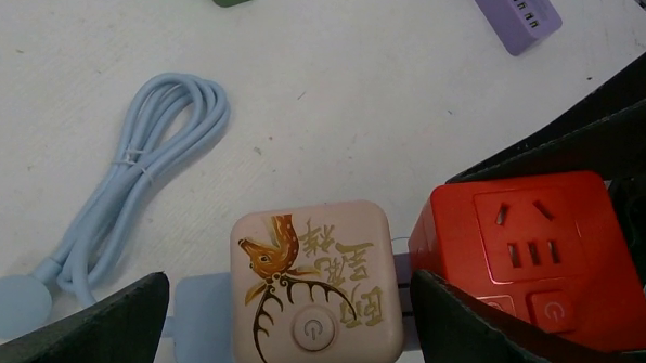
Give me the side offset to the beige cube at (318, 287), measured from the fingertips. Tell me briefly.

It's 1.0 centimeters to the right.

